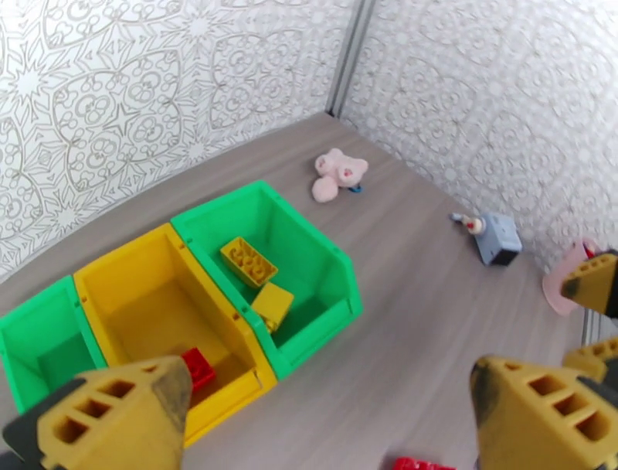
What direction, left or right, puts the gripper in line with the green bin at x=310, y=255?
Left.

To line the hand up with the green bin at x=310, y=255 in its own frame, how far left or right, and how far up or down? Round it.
Left: 2 centimeters; down: 10 centimeters.

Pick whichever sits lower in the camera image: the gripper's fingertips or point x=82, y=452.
Point x=82, y=452.

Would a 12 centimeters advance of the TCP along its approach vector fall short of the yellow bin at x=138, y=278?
Yes.

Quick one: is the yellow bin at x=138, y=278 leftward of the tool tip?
Yes.

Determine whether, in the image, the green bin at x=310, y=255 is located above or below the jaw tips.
Above.

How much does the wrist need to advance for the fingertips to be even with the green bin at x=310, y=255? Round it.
23 centimeters.

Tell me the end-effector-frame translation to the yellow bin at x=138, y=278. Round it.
Left: 20 centimeters; down: 10 centimeters; forward: 18 centimeters.

